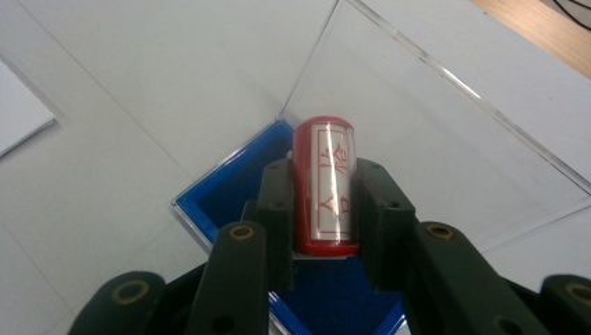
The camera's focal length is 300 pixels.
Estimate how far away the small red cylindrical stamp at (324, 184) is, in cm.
9.6
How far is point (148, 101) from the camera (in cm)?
20.9
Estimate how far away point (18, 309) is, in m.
0.156
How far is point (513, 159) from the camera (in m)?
0.220
